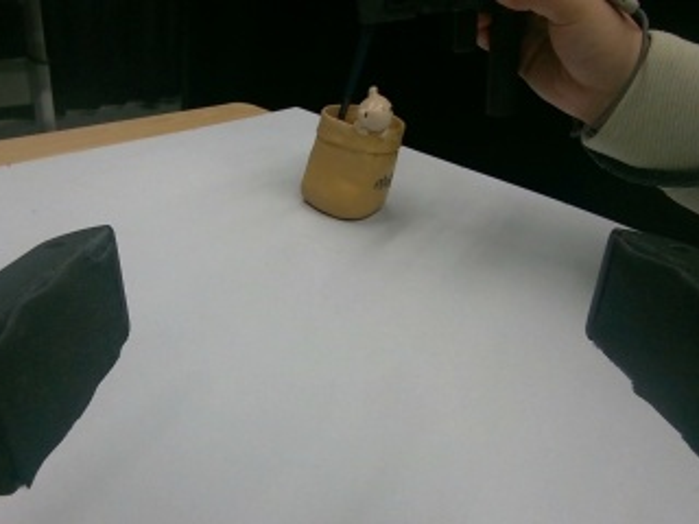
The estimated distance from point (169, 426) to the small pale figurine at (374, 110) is 257 millimetres.
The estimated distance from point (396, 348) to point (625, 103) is 235 millimetres.
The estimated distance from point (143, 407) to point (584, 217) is 498 millimetres.
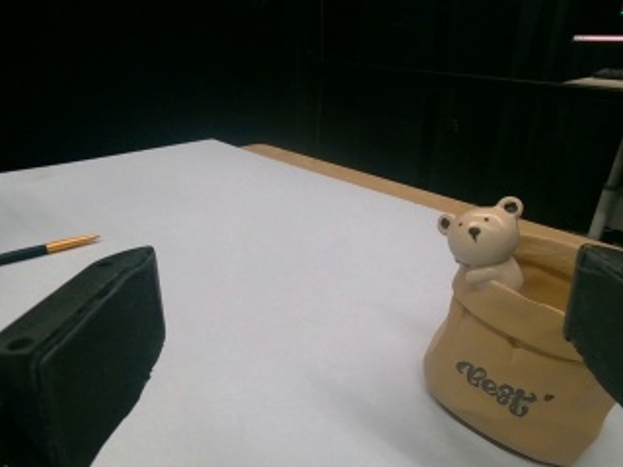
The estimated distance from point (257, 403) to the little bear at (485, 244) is 133 millimetres.
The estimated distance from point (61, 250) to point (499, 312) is 334 millimetres.
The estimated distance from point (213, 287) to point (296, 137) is 1362 millimetres.
